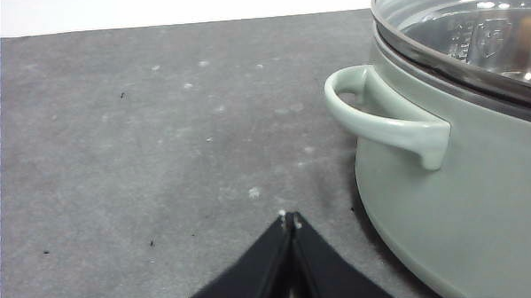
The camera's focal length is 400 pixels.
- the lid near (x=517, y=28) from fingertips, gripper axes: 17.4 cm to the right, 4.6 cm up and 20.7 cm forward
